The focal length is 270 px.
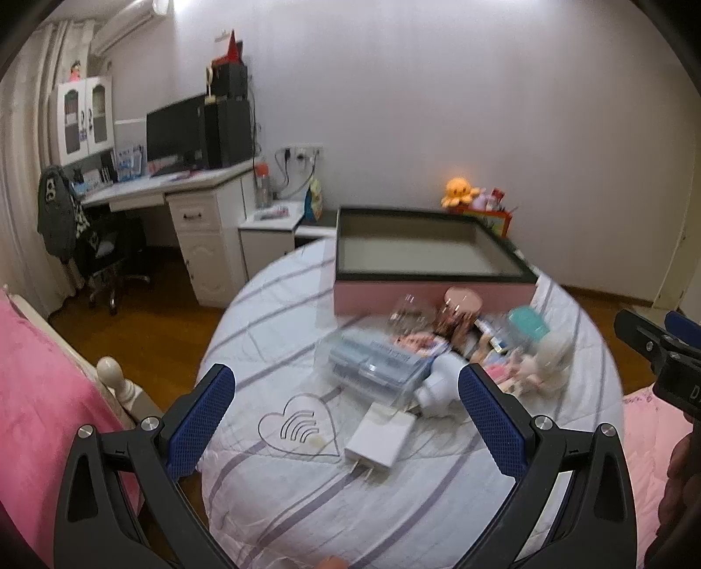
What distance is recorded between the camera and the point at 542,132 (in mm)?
1052

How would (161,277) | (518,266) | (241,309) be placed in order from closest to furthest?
(241,309)
(518,266)
(161,277)

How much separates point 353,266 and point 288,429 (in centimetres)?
26.7

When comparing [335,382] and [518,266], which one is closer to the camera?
[335,382]

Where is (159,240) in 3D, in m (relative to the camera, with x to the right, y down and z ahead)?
(-1.565, -0.396, 1.878)

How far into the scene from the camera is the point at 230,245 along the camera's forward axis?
123.4 centimetres

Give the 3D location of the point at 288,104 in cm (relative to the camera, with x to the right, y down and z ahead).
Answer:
(-31.0, -101.6, 122.5)

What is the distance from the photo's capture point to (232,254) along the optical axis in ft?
4.140

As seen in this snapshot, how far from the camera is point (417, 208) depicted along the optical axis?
147.2 centimetres

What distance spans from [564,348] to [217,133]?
1438mm

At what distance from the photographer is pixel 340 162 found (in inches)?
54.84

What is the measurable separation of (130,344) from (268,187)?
1.193m

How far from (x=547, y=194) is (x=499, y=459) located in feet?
5.935

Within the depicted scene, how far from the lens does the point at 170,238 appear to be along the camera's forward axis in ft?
6.057

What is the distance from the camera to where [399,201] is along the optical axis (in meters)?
1.471

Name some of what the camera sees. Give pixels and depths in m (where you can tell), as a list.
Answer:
- clear plastic case [377, 361]
- round table [306, 516]: 0.137 m
- white charger [379, 439]: 0.176 m

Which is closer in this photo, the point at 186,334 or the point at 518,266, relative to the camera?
the point at 518,266

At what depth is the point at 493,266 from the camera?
41.4 cm
